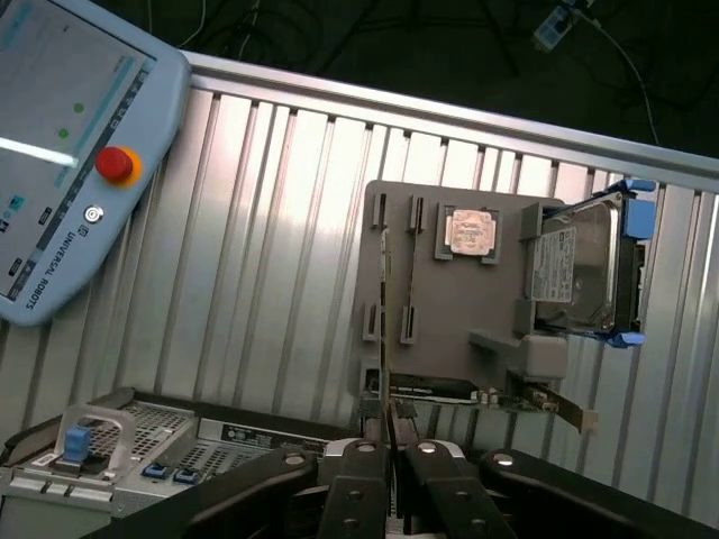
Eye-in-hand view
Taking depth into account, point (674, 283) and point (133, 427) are 527 mm apart.
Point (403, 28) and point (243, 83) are 1019 mm apart.
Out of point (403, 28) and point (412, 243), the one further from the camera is point (403, 28).
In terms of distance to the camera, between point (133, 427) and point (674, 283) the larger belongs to point (674, 283).
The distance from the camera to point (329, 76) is 1272 mm.
